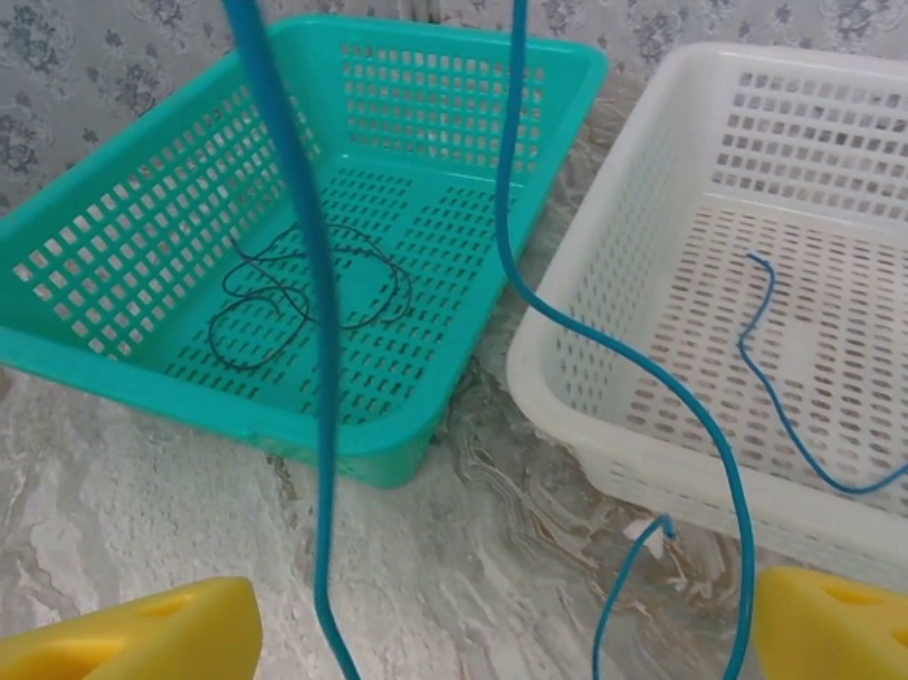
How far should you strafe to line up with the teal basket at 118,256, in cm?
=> 23 cm left
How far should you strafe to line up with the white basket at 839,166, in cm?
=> 24 cm right
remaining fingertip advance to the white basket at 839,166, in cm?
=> 37 cm
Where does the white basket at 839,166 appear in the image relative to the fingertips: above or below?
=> above
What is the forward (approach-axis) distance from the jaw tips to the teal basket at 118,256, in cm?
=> 28 cm
